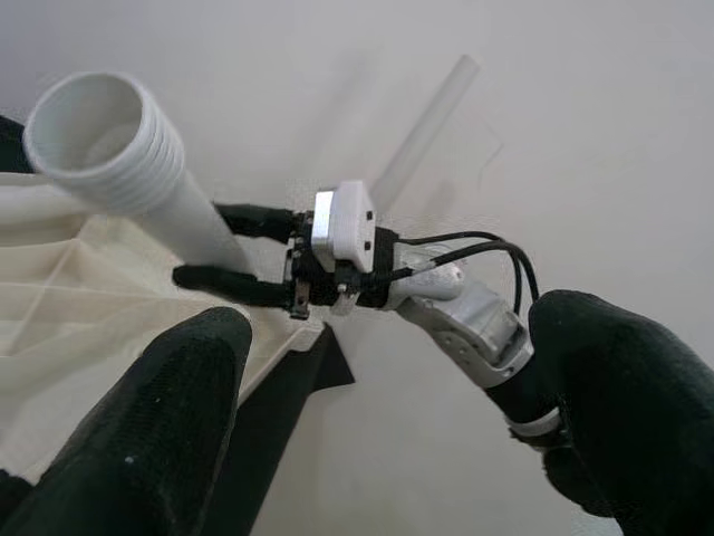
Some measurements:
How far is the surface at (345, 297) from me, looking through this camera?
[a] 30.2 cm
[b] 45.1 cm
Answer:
[a] 30.2 cm
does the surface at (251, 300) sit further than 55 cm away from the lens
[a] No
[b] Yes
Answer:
[a] No
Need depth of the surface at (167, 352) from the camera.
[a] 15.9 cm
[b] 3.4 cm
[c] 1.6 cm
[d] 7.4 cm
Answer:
[d] 7.4 cm
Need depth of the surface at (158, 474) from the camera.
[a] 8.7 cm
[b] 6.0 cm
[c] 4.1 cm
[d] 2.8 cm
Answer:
[b] 6.0 cm
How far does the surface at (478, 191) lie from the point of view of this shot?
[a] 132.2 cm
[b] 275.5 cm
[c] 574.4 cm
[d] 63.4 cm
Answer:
[d] 63.4 cm
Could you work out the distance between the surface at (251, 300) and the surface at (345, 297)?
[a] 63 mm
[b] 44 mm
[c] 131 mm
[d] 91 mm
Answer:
[a] 63 mm
